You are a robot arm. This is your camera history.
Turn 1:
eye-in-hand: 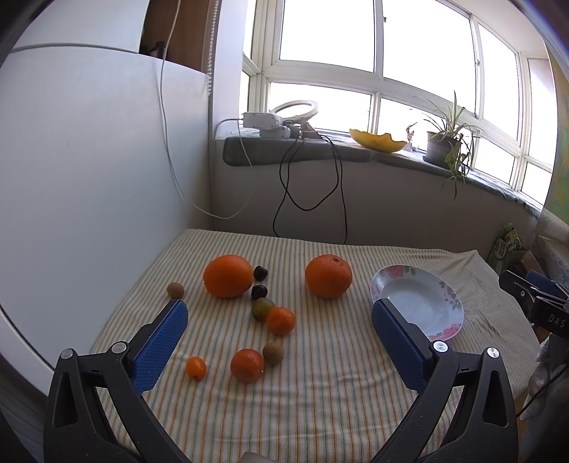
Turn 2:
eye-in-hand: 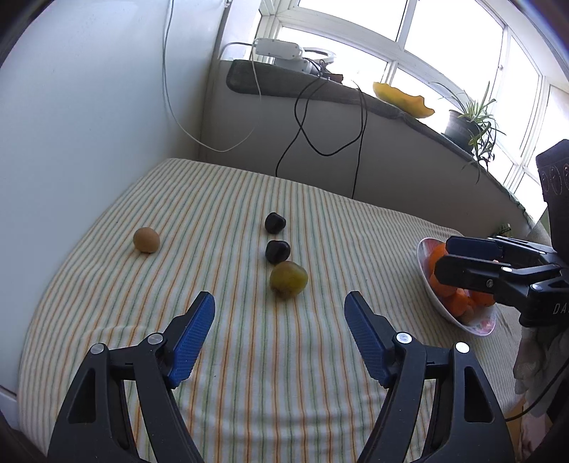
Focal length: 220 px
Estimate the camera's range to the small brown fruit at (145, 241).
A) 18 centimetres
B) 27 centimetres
A) 18 centimetres
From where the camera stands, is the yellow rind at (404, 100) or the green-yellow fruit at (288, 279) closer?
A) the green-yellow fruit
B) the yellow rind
A) the green-yellow fruit
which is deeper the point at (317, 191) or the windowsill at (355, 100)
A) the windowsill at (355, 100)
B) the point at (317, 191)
A) the windowsill at (355, 100)
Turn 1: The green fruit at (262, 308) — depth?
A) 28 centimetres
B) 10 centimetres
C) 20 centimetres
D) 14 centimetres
A) 28 centimetres
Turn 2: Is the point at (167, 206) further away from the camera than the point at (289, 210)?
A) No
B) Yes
A) No
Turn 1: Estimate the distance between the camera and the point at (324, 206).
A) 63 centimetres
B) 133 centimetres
A) 63 centimetres
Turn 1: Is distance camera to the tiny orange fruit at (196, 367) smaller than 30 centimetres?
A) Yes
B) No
A) Yes
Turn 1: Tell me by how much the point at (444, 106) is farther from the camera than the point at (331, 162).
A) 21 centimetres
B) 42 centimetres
B) 42 centimetres
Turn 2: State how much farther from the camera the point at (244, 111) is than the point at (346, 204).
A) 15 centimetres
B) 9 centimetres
B) 9 centimetres
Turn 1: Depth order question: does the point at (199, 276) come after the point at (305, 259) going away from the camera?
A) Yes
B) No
B) No
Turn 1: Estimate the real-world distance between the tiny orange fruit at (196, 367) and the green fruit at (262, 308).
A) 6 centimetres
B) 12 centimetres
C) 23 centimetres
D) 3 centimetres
B) 12 centimetres
